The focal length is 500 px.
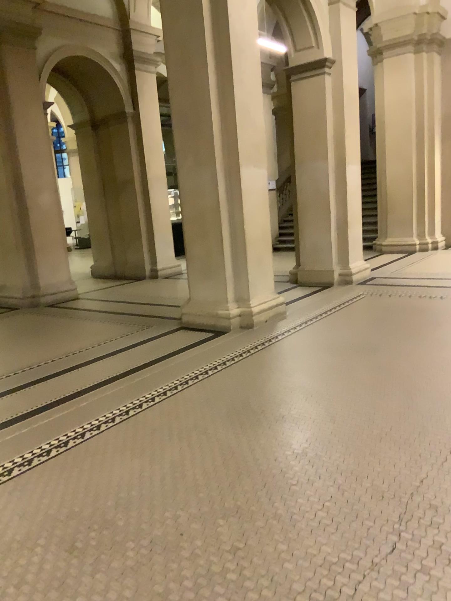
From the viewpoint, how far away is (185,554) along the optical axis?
202 centimetres

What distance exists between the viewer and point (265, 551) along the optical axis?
1.99m

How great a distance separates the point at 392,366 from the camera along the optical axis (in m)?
3.94

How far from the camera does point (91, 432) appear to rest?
3234 millimetres

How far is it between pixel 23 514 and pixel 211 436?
3.61 ft

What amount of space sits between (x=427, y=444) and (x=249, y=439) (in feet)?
3.23

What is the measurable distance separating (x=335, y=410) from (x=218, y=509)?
121cm

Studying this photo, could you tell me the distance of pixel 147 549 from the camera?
6.78 feet

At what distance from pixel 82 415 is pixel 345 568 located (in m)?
2.19

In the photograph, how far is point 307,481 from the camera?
2.45 m

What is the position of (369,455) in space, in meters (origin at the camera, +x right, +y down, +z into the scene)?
(0.76, 0.85, 2.64)

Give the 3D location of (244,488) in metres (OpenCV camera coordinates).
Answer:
(0.10, 0.95, 2.44)

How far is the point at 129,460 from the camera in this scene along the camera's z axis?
2.82 m

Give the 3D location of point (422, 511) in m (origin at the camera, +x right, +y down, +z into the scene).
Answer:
(0.85, 0.93, 2.15)

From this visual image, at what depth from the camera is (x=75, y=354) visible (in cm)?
498

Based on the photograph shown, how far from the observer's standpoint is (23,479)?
107 inches
